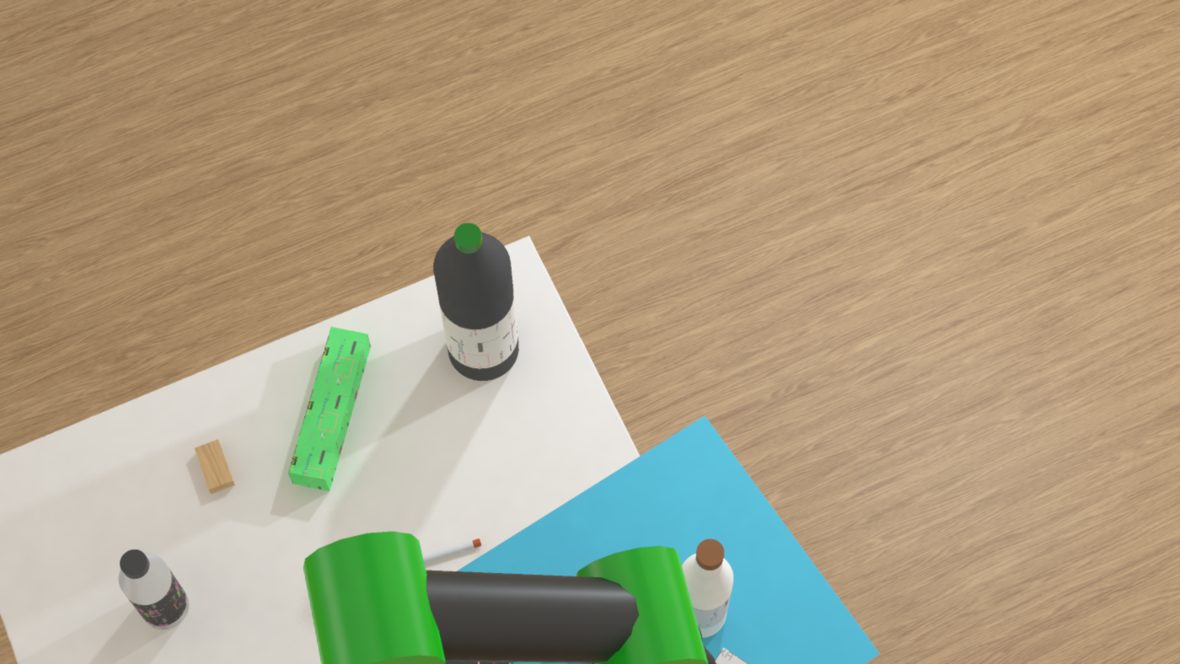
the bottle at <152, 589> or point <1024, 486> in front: the bottle at <152, 589>
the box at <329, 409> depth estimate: 239 cm
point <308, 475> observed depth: 235 cm
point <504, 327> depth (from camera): 233 cm
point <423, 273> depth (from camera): 324 cm
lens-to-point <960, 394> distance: 315 cm
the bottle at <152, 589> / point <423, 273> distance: 112 cm
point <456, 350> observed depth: 238 cm
